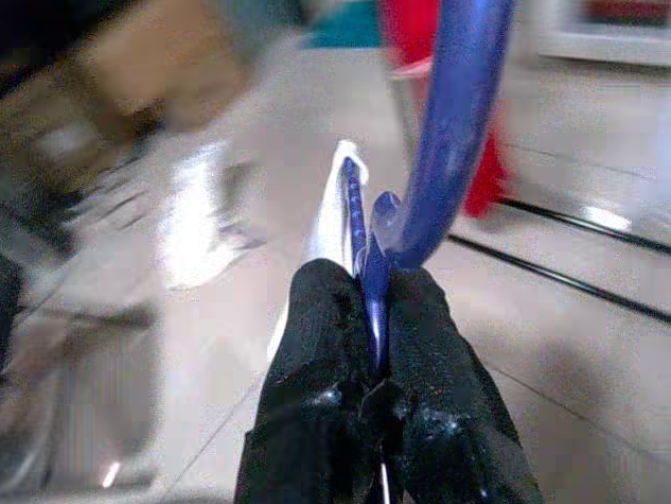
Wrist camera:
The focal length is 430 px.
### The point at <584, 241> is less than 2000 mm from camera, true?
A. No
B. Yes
B. Yes

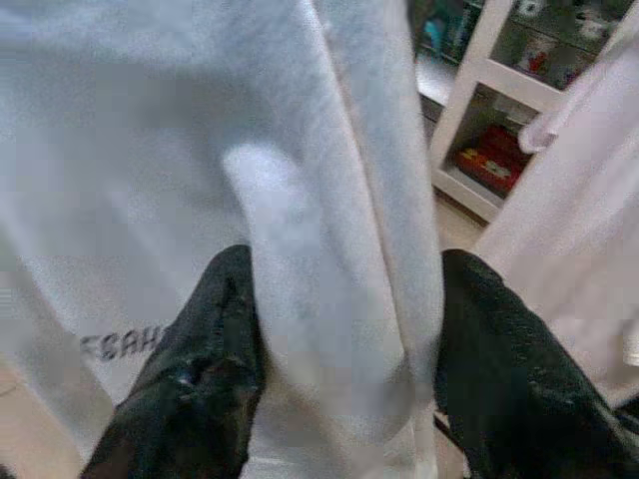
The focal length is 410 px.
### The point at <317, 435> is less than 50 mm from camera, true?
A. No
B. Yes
A. No

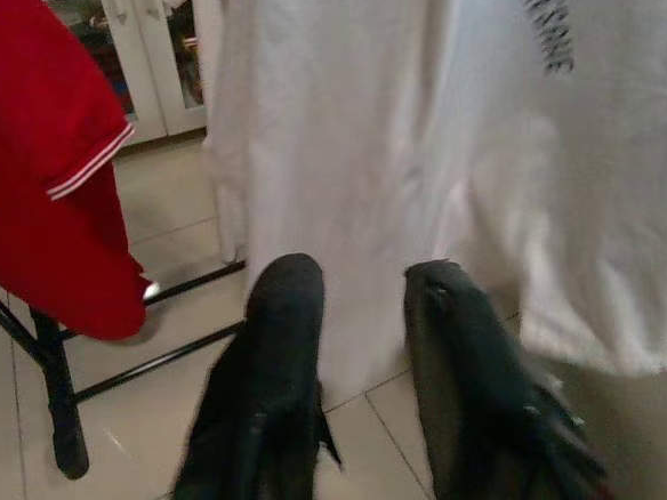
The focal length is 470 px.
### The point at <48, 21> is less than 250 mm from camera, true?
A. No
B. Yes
A. No

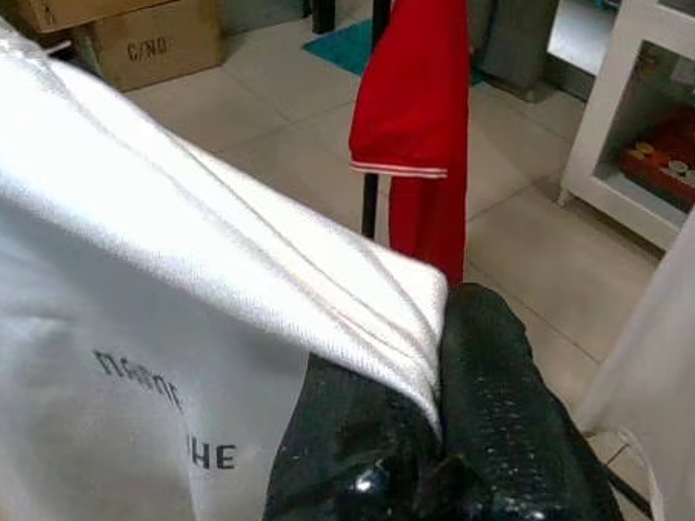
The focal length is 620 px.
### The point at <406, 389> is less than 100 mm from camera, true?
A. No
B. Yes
B. Yes

